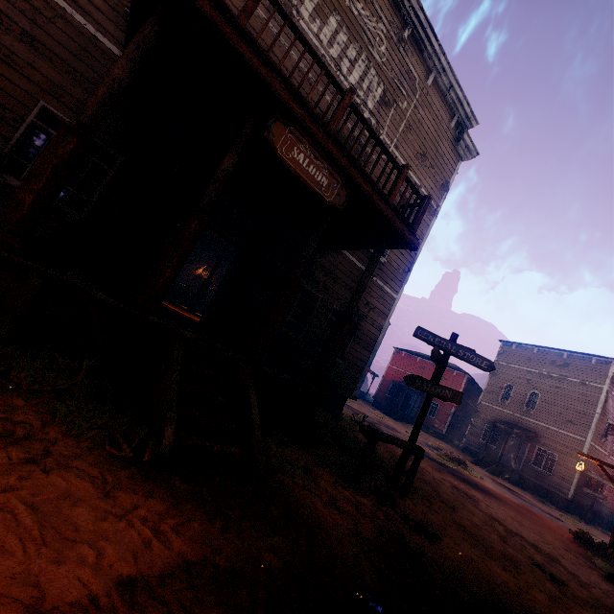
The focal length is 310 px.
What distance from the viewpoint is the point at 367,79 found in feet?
30.9

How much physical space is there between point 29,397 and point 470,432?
104 feet

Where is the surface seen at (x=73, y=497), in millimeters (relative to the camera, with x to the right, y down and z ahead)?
(-1498, 1221, 1969)

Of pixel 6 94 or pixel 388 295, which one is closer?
pixel 6 94

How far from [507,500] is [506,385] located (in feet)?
56.4

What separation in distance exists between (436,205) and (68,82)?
11.5m

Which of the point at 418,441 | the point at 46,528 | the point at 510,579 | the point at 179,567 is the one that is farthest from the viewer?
the point at 418,441

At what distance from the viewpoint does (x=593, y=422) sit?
69.7 feet

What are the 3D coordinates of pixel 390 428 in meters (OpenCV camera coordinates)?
(5.03, 7.27, 18.39)

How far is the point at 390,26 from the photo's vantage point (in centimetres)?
959

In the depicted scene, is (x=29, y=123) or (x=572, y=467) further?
(x=572, y=467)

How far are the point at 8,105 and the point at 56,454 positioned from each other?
20.6 feet

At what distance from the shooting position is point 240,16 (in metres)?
4.14

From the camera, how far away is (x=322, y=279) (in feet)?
31.3

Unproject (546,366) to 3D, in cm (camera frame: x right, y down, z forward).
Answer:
(1961, 491, 2516)

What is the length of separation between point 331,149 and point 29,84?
17.6 ft

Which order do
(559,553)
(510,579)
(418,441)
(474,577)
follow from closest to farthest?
(474,577)
(510,579)
(559,553)
(418,441)

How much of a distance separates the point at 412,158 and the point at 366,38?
3.81 metres

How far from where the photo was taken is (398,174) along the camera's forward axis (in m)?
6.41

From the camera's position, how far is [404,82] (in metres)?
10.3

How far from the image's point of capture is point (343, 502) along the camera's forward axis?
396 cm

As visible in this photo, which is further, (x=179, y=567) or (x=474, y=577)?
(x=474, y=577)

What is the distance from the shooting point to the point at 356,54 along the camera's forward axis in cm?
903
